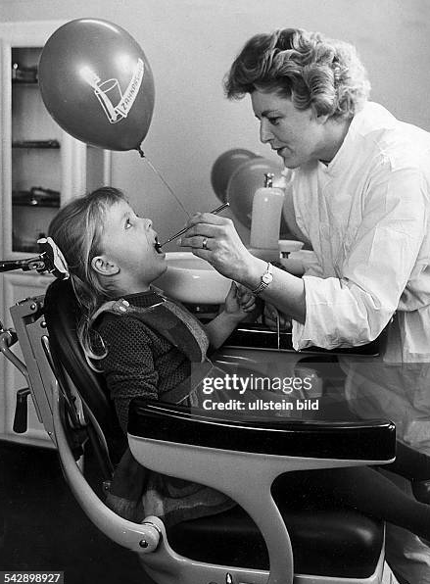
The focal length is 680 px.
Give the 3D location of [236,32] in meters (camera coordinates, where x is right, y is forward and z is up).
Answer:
(0.04, 1.23, 0.47)

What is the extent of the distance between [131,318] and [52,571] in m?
0.53

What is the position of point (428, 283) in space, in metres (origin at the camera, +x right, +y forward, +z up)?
(0.38, 1.20, 0.01)

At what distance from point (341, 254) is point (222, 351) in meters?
0.29

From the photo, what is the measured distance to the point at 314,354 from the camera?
1.25 metres

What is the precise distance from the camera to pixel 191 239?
118 centimetres

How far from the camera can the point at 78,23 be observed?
1.20 meters

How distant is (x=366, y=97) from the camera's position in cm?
123

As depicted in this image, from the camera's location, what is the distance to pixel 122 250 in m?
1.23

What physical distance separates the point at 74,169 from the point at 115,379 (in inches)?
15.4

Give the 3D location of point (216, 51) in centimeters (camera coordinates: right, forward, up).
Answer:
(0, 124, 44)

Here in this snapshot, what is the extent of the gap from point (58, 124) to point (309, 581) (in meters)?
0.90

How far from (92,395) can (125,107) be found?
0.51 metres

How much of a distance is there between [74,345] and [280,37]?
0.65 metres

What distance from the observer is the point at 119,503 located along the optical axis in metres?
1.21

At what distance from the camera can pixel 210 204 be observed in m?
1.26

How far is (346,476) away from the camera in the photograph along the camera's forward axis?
1.17 m

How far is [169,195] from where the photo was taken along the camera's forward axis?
1245 mm
